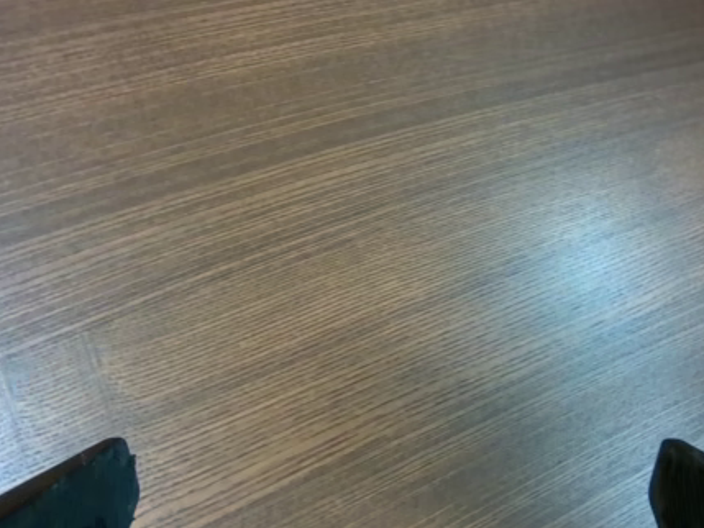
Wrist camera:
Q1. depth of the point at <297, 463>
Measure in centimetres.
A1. The depth is 25.7 cm.

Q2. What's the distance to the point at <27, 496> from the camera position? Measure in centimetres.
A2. Close to 7.4 cm.

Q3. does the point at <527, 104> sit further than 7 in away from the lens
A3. yes

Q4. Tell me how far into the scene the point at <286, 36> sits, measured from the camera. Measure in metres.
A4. Roughly 0.302 m.

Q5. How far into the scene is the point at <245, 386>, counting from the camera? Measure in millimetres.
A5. 260 mm from the camera.

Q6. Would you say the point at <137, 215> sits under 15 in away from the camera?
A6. yes

